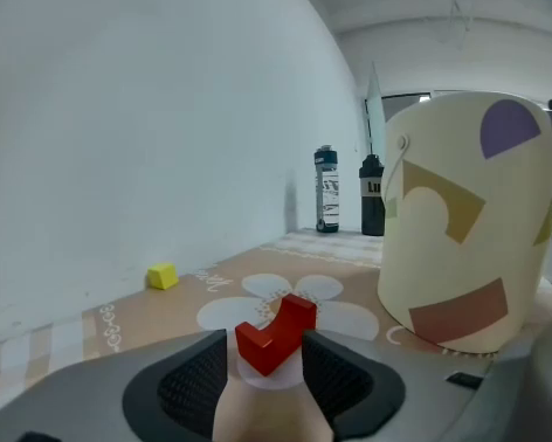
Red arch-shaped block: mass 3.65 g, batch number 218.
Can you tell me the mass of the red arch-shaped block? The red arch-shaped block has a mass of 3.65 g.
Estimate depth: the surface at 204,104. 11.9 inches.
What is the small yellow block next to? The yellow block is next to the white wall.
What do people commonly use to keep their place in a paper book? A bookmark
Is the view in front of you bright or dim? The view is bright and evenly lit.
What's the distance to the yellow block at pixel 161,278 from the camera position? 8.5 inches.
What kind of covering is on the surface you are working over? It is a tan and white covering with a large flower print and checked areas.
